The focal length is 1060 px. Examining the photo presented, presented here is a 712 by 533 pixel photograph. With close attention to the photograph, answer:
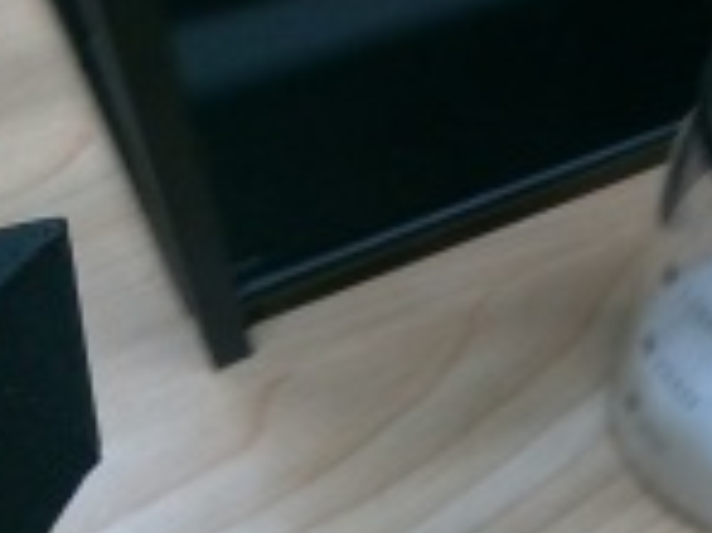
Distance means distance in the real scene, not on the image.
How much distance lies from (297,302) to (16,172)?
0.267 ft

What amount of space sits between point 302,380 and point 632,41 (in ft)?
0.446

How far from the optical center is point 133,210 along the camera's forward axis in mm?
258

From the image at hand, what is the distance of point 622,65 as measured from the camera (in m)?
0.278

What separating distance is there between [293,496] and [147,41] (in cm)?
9.0

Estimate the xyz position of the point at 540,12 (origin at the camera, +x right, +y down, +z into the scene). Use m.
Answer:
(0.053, -0.072, 0.295)

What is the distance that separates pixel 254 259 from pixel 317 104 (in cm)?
5.3

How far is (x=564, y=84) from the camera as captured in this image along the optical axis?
274 millimetres

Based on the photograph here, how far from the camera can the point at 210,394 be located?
224 mm

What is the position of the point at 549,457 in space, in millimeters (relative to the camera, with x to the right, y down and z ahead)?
(40, 39, 211)

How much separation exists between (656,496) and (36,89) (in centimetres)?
19.0

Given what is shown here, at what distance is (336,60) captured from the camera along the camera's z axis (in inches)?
11.24

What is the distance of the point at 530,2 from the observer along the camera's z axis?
0.298m

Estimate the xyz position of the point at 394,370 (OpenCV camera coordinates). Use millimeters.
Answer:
(9, 22, 226)

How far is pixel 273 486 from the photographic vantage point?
21.0 cm

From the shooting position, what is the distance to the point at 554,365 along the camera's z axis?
22.5 cm

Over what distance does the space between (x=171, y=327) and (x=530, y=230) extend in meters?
0.086

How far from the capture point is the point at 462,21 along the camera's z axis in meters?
0.294
